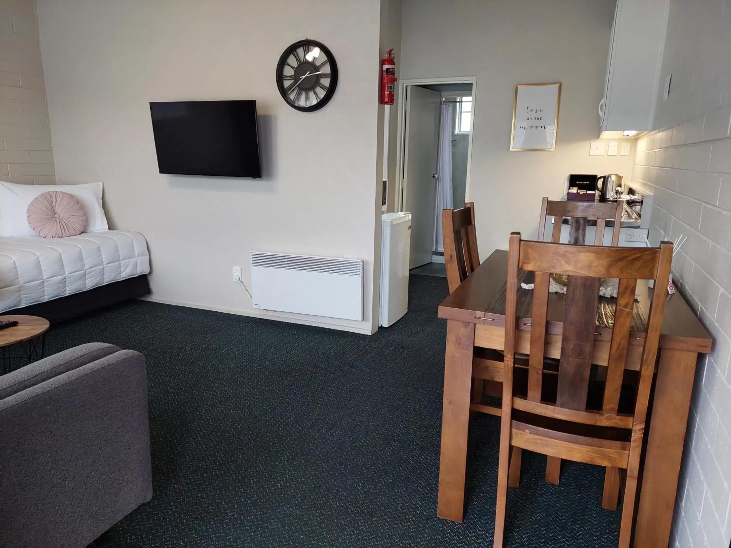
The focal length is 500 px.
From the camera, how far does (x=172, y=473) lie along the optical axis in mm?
2064

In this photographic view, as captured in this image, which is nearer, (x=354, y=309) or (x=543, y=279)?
(x=543, y=279)

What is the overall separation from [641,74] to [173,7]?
10.9ft

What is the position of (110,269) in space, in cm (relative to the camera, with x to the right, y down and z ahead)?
(-204, -3, 400)

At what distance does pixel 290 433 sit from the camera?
7.79ft

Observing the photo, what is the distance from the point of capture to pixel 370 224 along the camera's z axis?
11.7ft

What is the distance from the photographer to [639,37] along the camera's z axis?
307 centimetres

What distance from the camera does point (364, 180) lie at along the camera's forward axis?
138 inches

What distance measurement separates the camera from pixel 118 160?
14.0 ft

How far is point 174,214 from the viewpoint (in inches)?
164

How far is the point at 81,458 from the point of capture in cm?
142

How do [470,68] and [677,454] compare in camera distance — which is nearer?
[677,454]

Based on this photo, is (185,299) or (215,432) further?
(185,299)

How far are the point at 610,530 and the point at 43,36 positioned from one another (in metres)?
5.34

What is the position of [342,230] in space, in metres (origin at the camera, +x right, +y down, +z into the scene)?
(-0.17, -0.32, 3.65)

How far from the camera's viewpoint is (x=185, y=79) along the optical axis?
3863 mm

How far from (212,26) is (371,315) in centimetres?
243

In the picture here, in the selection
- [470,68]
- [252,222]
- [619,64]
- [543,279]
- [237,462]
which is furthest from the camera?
[470,68]

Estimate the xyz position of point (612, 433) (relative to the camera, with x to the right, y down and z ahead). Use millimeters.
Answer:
(750, 485, 1518)

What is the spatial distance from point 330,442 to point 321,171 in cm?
202

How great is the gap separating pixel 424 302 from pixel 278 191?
1660 millimetres

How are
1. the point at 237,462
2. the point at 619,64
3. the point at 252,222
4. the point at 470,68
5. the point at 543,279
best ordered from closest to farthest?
1. the point at 543,279
2. the point at 237,462
3. the point at 619,64
4. the point at 252,222
5. the point at 470,68

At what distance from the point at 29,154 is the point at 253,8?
2.45 metres
